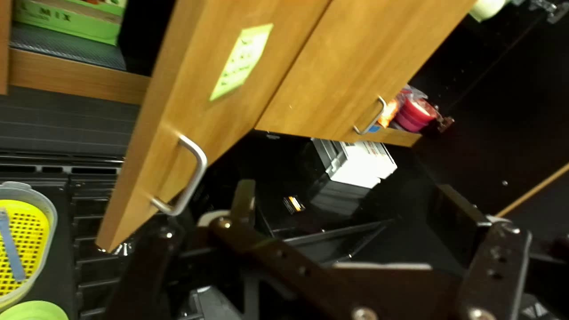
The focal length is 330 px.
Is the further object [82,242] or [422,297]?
[82,242]

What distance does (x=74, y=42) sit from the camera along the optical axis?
0.467 m

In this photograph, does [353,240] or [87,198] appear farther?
[353,240]

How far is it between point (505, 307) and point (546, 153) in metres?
0.977

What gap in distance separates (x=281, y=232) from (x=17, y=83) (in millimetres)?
595

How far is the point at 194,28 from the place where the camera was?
222 millimetres

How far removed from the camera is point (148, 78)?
51.2cm

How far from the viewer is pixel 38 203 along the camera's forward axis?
0.717 m

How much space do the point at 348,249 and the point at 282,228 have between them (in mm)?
380

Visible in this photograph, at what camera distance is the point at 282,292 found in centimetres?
8.3

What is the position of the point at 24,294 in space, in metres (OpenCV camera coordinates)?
(-0.494, 0.256, 0.618)

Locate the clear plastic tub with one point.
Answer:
(51, 218)

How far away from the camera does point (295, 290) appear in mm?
79

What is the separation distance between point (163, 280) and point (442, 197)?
0.122 metres

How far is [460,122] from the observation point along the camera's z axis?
1.008m

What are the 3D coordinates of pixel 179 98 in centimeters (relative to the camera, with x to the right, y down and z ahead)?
(-8.6, -5.1, 26.6)

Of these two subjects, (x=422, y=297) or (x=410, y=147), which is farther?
(x=410, y=147)

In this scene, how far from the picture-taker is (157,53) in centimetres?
56.4

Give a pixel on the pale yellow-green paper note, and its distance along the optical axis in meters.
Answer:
(242, 61), 0.355 meters
